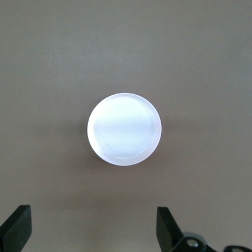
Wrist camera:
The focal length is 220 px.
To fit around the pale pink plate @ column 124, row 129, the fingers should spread 0.185 meters.
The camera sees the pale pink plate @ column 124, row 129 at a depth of 0.546 meters.
